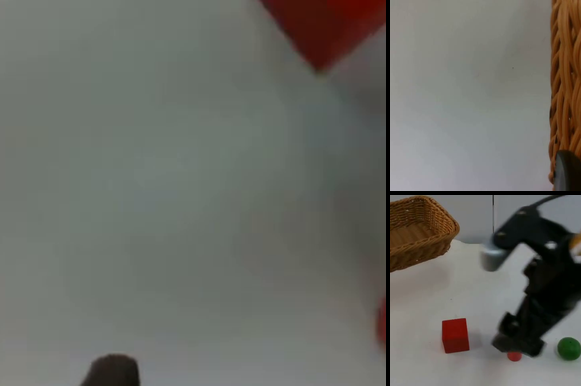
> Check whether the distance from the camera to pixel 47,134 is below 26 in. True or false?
True.
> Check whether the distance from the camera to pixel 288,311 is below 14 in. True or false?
True.
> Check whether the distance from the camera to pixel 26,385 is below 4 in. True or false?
False.
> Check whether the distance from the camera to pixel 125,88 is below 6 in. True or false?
False.
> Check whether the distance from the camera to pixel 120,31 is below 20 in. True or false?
True.
